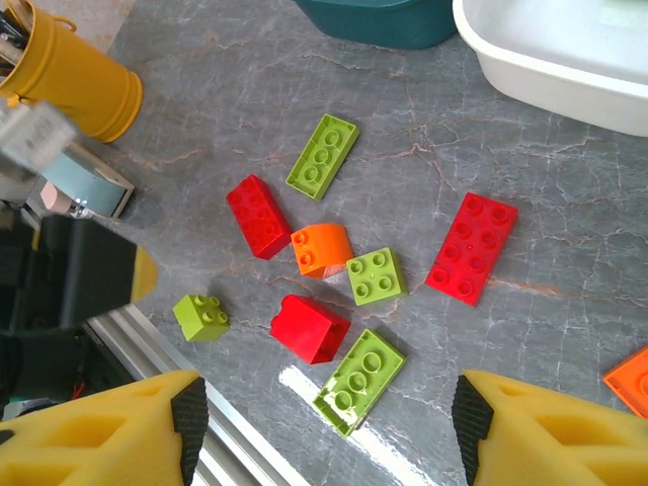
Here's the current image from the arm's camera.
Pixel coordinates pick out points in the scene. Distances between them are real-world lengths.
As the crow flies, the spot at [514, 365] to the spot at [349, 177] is 17.0 cm.
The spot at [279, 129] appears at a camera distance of 34.7 cm.
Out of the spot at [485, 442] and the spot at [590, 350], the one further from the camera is the spot at [590, 350].
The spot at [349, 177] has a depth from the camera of 30.6 cm.
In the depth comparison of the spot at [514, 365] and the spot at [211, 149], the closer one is the spot at [514, 365].
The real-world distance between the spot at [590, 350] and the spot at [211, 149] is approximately 33.9 cm.
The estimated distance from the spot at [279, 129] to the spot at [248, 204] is 7.7 cm.
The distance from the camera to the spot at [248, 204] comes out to 31.9 cm.
